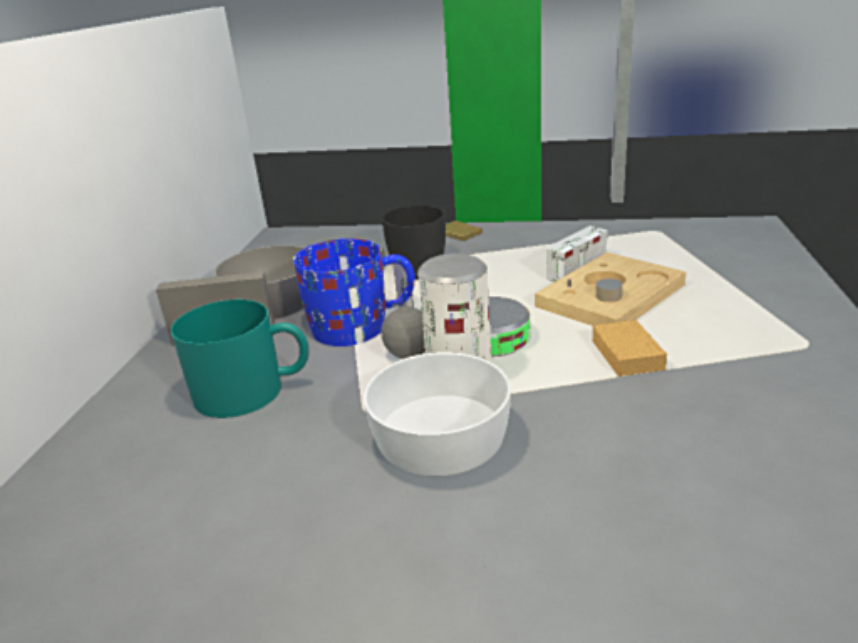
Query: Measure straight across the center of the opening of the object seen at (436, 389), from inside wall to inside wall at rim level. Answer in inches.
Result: 4.9
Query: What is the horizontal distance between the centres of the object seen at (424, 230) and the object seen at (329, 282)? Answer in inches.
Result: 6.9
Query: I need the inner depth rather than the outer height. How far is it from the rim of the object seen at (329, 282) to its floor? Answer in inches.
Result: 3.7
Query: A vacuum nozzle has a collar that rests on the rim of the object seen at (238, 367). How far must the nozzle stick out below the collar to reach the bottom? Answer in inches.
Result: 3.1
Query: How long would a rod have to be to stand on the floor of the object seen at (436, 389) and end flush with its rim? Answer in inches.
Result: 1.7
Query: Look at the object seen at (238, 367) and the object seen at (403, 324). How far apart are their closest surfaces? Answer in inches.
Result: 3.1
